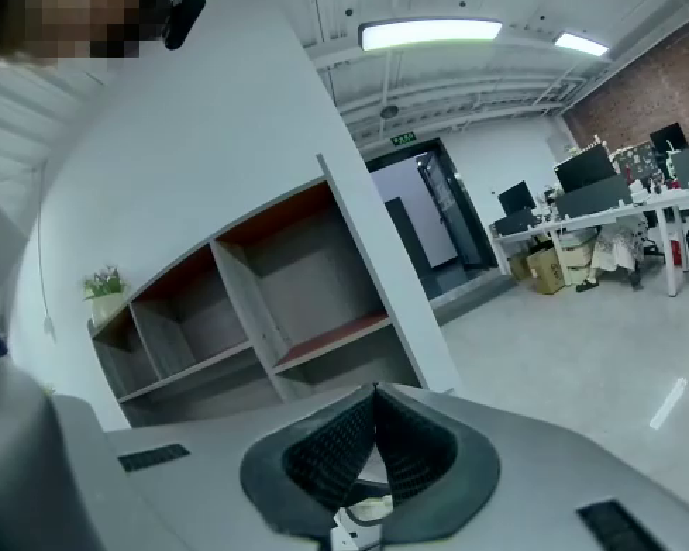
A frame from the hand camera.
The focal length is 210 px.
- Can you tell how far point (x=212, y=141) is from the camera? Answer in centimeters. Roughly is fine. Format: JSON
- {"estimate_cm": 52}
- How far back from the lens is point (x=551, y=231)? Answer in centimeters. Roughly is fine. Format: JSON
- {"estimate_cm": 169}
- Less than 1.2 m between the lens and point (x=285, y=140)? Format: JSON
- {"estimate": true}
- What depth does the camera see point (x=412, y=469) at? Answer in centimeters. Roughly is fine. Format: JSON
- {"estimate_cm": 7}
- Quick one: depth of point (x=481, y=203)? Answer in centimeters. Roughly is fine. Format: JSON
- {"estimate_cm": 294}
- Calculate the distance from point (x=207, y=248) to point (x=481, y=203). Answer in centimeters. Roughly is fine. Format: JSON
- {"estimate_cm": 373}
